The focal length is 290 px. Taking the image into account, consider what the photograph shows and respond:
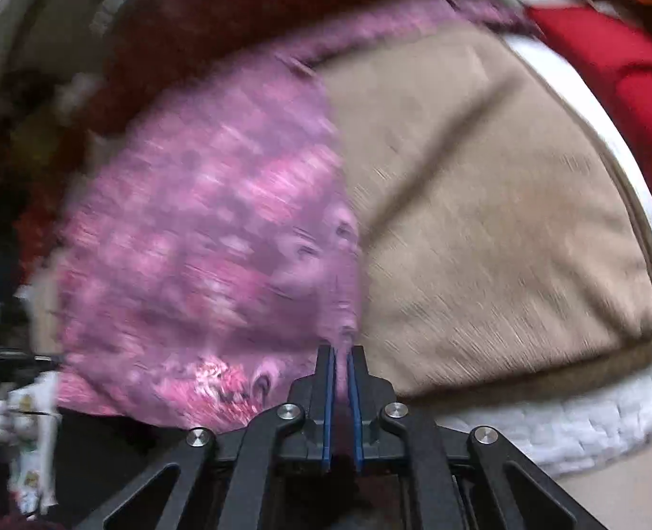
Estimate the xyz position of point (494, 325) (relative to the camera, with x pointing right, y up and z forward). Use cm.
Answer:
(8.2, -2.9, 12.4)

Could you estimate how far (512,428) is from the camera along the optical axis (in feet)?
0.404

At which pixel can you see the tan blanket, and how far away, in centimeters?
(488, 218), 13.9 centimeters

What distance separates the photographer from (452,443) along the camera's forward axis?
6.6 centimetres

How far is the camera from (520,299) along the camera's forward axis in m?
0.121

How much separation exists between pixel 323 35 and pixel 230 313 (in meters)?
0.400

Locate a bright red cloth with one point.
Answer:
(631, 89)

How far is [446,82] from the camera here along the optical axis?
7.38 inches

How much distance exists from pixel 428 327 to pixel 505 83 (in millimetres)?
193

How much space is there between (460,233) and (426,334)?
0.056 m

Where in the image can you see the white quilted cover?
(584, 428)

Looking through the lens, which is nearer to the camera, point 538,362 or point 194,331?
point 538,362

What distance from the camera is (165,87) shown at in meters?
0.582

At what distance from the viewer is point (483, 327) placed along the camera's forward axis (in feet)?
0.416

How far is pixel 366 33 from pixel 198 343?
38.8 cm

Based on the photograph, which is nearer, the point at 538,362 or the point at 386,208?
the point at 538,362

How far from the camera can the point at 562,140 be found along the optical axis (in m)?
0.127

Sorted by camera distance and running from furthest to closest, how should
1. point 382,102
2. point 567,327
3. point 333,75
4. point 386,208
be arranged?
point 333,75 → point 382,102 → point 386,208 → point 567,327

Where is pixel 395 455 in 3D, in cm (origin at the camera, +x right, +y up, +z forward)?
(1.8, -4.9, 6.3)

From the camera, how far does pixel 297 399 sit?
0.288ft
